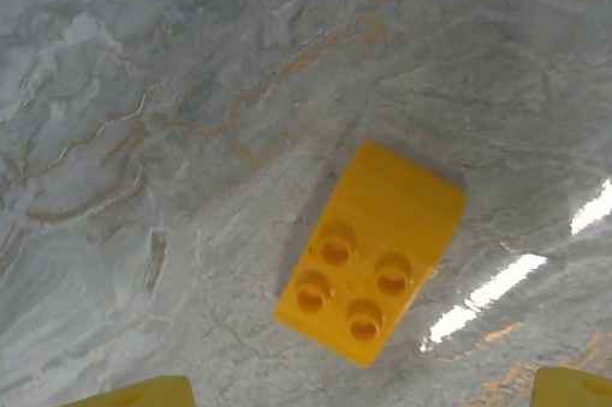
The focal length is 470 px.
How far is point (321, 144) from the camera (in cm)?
13.2
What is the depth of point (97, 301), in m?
0.170
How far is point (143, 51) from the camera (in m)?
0.133
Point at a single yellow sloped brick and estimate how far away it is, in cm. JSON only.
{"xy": [370, 253], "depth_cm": 12.0}
